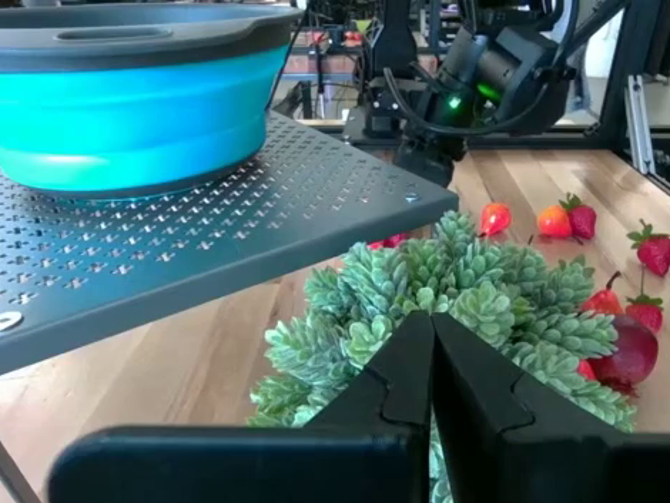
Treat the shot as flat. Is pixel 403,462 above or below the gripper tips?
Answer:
In the shot, pixel 403,462 is below the gripper tips.
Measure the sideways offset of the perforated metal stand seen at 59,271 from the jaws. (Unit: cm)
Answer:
About 14.5 cm left.
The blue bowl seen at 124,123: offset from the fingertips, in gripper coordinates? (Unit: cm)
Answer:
It's 12.9 cm left, 4.3 cm up and 11.9 cm forward in the gripper's frame.
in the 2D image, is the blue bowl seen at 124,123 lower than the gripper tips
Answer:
No.
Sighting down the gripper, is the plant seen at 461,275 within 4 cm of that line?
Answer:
yes
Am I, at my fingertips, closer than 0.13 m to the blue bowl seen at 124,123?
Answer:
no
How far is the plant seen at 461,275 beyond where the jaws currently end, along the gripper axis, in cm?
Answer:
Around 7.2 cm to go.
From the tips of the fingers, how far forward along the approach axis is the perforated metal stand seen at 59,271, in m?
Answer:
Still 0.078 m.
